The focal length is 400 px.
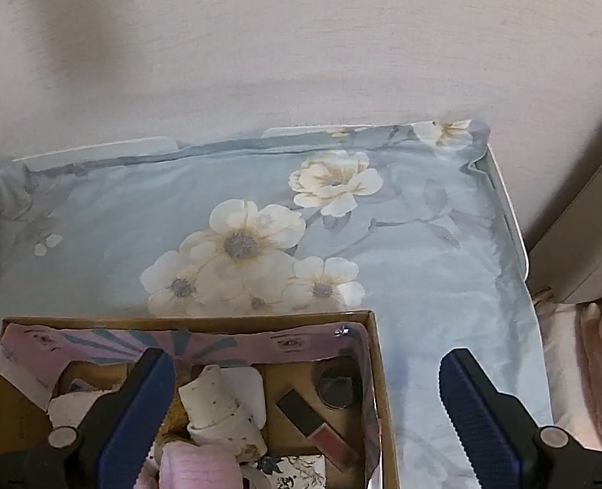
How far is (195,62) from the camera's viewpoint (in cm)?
37.2

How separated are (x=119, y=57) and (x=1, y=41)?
0.486 feet

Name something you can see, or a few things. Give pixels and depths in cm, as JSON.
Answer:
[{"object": "small floral-print box", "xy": [299, 482], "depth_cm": 28.5}, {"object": "white spotted sock", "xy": [217, 403], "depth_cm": 30.0}, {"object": "round dark compact", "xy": [337, 384], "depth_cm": 33.4}, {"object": "lipstick", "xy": [308, 416], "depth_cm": 32.2}]

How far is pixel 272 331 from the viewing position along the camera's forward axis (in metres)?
0.278

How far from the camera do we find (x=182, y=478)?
0.235 metres

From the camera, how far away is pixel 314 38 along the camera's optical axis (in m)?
0.358

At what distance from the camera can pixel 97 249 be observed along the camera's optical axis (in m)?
0.433

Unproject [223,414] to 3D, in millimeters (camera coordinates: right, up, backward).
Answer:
(-62, -136, -297)

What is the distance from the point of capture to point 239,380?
333mm

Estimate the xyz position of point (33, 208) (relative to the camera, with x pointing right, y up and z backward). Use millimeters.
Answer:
(-370, 49, -464)

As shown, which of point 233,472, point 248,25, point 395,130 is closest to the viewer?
point 233,472

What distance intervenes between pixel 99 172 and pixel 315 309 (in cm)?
34.2

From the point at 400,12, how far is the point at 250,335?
318 mm

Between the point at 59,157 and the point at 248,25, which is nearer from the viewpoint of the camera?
the point at 248,25

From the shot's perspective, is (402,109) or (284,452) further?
(402,109)

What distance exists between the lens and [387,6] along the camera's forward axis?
0.323 metres

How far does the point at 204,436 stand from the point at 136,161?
0.356 m

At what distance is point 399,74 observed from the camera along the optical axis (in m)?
0.393
